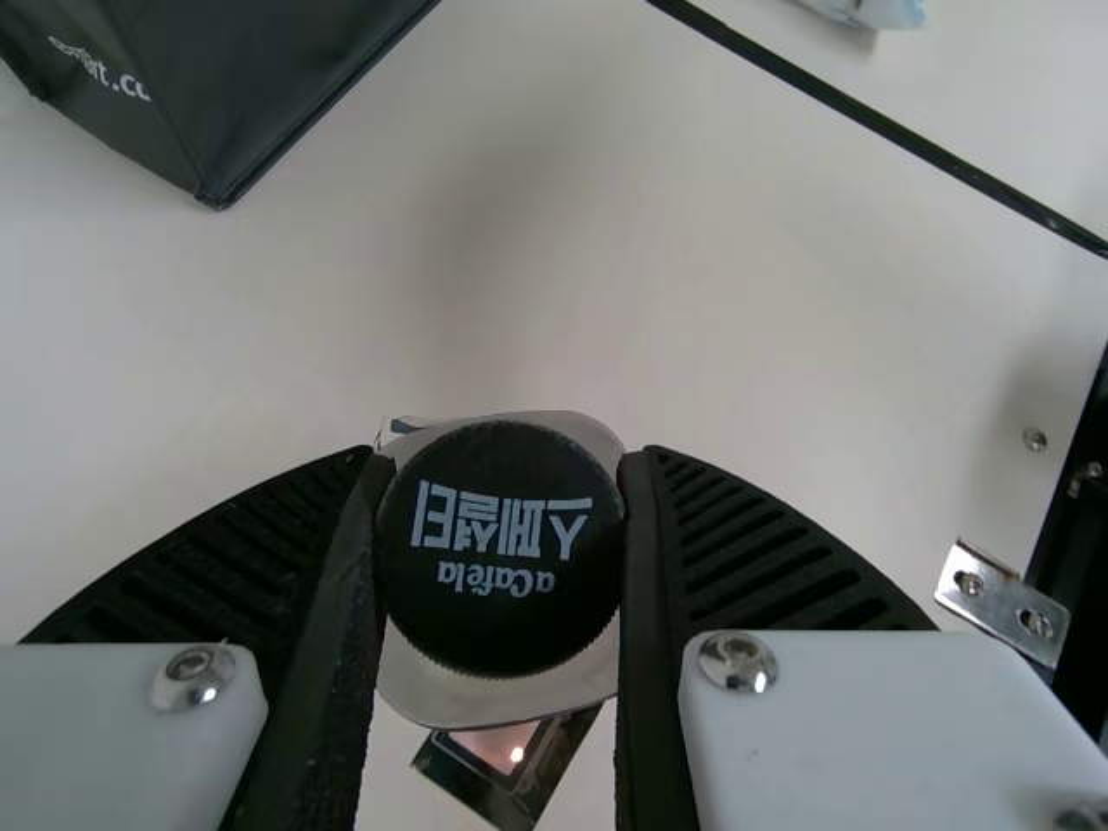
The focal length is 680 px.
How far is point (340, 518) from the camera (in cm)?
10.2
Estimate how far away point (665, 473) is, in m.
0.12
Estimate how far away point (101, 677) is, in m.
0.07
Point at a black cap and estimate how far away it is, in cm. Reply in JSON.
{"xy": [497, 546], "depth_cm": 10.3}
